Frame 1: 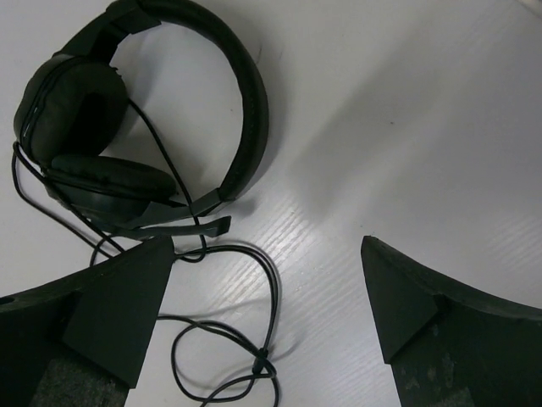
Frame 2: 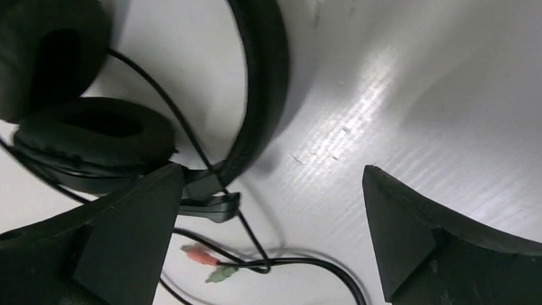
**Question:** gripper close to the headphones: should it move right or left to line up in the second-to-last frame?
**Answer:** Left.

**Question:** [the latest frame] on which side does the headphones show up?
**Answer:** Left.

